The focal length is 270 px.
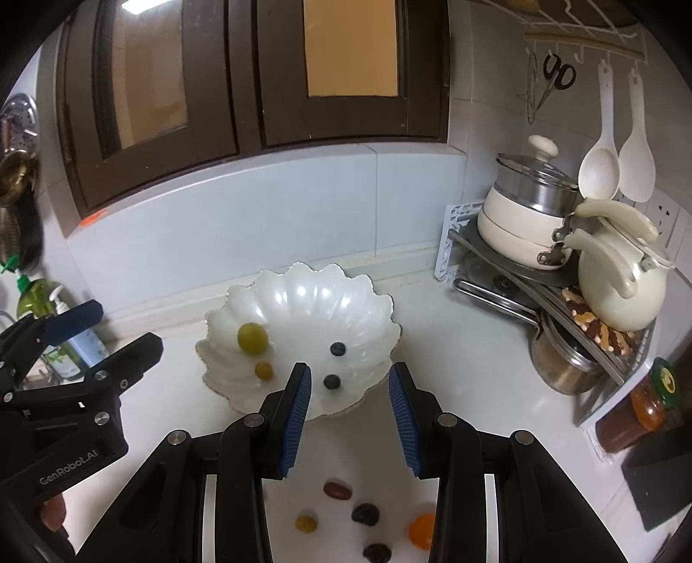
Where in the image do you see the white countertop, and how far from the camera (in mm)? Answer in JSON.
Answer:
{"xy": [454, 381], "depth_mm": 347}

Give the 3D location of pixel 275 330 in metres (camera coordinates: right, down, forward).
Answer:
(-0.121, 0.053, 0.420)

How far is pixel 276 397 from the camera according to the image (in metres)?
0.093

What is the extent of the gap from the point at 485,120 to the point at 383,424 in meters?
0.537

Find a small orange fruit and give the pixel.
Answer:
(422, 529)

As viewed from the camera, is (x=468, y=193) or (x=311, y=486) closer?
(x=311, y=486)

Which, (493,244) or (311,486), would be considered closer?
(311,486)

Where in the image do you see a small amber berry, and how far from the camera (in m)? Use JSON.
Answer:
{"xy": [263, 370], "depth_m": 0.339}

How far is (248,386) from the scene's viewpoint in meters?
0.331

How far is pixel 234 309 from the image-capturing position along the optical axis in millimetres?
401

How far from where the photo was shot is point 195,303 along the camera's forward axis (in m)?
0.431

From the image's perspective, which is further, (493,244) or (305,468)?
(493,244)

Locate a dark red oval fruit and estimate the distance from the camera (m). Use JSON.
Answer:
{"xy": [337, 490], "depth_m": 0.232}

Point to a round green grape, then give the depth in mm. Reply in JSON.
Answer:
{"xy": [252, 339], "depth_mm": 364}

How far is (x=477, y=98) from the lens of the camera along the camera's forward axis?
34.0 centimetres

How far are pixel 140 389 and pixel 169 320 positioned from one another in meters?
0.150

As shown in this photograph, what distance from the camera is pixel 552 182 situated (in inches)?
10.02

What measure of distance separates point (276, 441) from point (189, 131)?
18.13 inches

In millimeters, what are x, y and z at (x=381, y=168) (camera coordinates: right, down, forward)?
(50, -208, 395)

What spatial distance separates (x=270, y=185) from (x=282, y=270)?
157 mm

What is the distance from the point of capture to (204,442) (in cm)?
6.8

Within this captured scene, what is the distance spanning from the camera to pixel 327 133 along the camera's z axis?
1.280ft

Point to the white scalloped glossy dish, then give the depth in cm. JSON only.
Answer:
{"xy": [363, 303], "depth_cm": 41.1}
